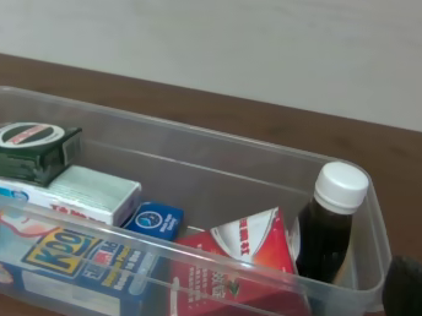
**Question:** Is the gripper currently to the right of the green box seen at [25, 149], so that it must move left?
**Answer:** yep

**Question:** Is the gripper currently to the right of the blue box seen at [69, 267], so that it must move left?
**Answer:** yep

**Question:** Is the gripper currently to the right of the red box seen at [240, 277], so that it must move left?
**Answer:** nope

